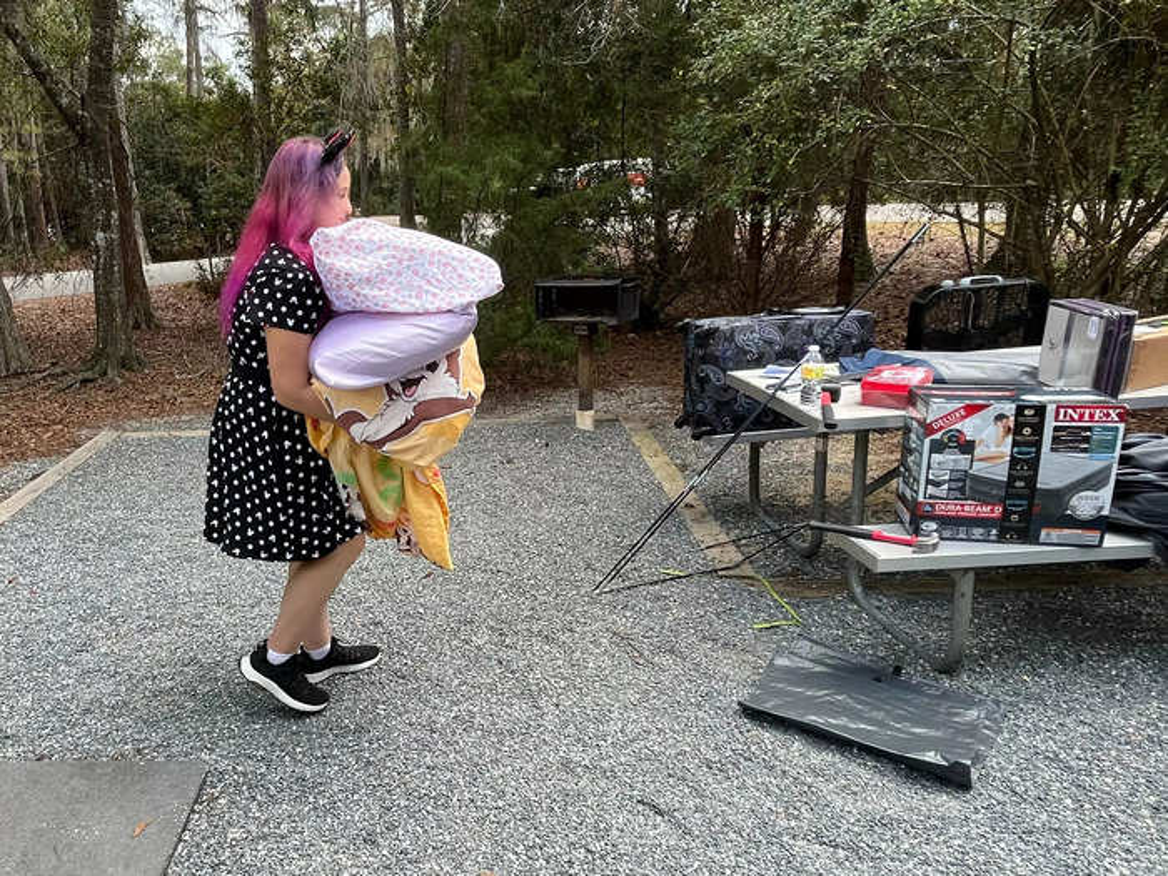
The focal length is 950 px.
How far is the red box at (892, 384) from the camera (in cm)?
324.0
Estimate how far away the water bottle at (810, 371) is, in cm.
343.6
